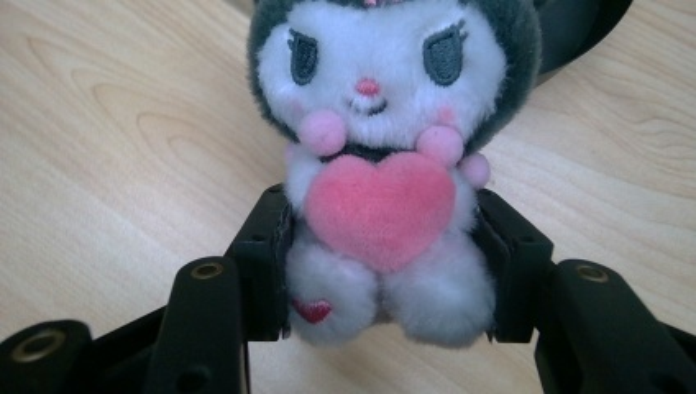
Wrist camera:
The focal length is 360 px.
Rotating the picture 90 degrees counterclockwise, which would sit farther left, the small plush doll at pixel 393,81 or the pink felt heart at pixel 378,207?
the small plush doll
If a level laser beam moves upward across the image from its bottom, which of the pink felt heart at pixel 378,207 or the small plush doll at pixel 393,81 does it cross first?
the pink felt heart
